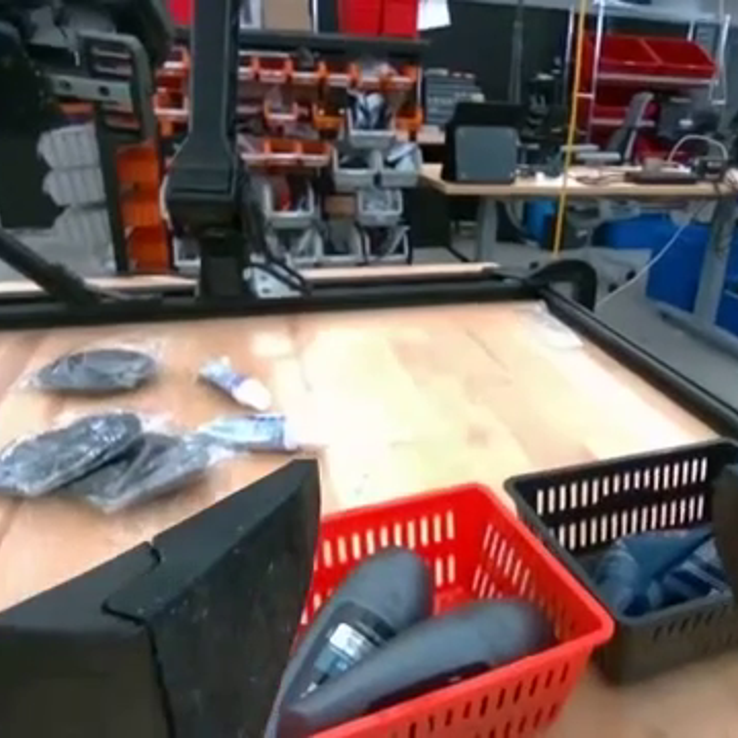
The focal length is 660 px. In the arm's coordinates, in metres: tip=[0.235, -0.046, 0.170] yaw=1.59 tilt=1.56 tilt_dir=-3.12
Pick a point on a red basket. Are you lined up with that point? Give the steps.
Red basket: at (488, 560)
Spot straight below the gripper: below the picture
Offset right in the picture: about 0.012 m
Offset up in the picture: about 0.169 m
Picture right, in the arm's axes = (cos(yaw), sin(yaw)) = (cos(1.59), sin(1.59)) = (-0.019, 1.000)
Picture up, in the arm's axes = (-sin(yaw), cos(yaw)) = (-1.000, -0.019)
Move = offset right * picture right + offset up * picture up = 0.012 * (-0.019, 1.000) + 0.169 * (-1.000, -0.019) = (-0.169, 0.009) m
New position = tip + move = (0.235, -0.046) + (-0.169, 0.009) = (0.066, -0.037) m
Distance to move = sqrt((-0.169)^2 + 0.009^2) = 0.169 m
Lined up (within 0.02 m)? 0.169 >= 0.02, so no
